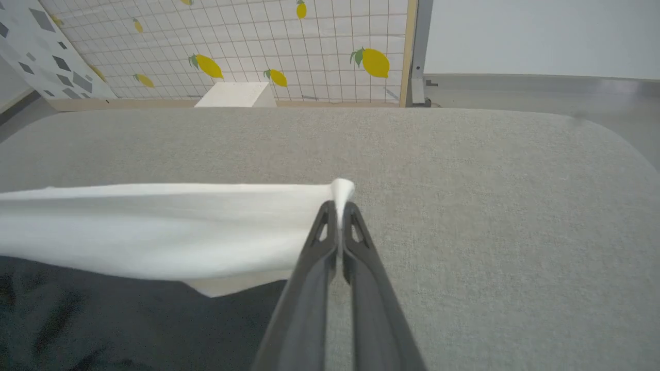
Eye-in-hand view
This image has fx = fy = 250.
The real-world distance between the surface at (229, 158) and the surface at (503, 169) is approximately 0.299 m.
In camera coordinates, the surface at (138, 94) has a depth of 1.027 m.
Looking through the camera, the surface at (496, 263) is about 0.197 m away.
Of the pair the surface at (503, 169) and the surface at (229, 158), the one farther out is the surface at (229, 158).
